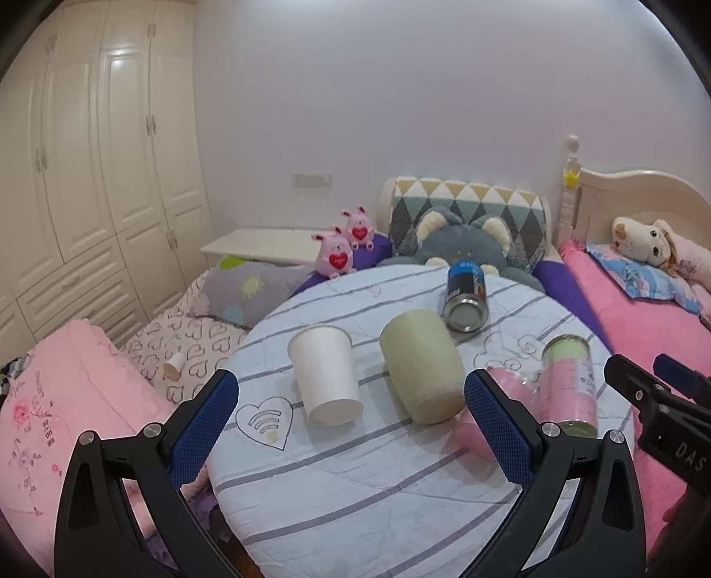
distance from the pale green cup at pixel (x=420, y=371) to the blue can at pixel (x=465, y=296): 0.155 meters
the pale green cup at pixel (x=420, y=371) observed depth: 0.242 meters
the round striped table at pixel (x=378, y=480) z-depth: 0.199 meters
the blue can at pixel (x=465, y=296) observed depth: 0.348 meters
